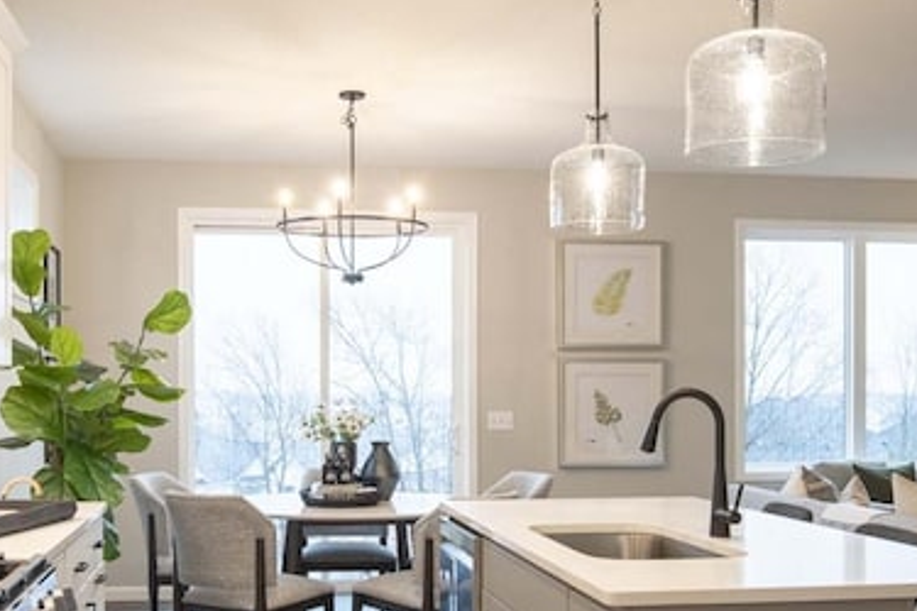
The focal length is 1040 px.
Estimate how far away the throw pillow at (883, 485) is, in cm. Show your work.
Opposite edges: (852, 470), (915, 471)
True span ≈ 38.7 cm
Apparent span = √((915 - 852)² + (471 - 470)²) = 63 px
Distance = focal length × true span / apparent span = 1040 × 38.7 / 63 = 638.9 cm
